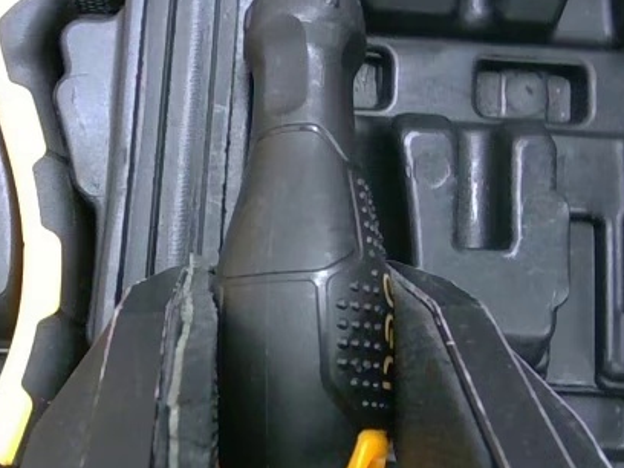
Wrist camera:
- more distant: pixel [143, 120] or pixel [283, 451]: Pixel [143, 120].
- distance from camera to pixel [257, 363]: 7.9 cm.
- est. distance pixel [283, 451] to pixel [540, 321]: 6.3 cm.
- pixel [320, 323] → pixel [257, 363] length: 1.0 cm.
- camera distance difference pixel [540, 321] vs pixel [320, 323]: 3.8 cm.
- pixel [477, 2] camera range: 13.0 cm.
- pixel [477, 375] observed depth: 6.6 cm.
